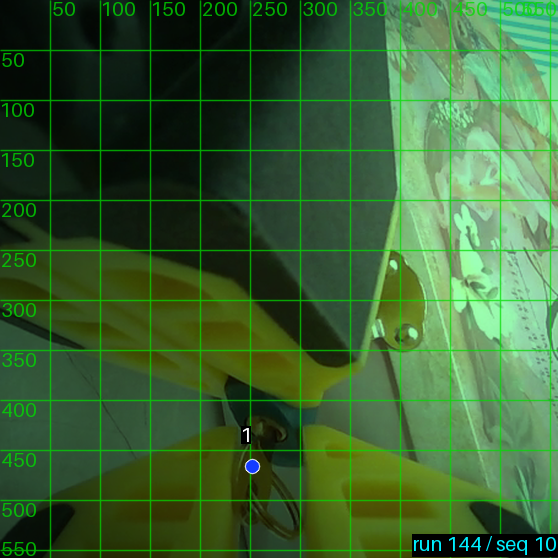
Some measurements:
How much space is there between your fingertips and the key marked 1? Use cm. 0.6 cm, roughly.
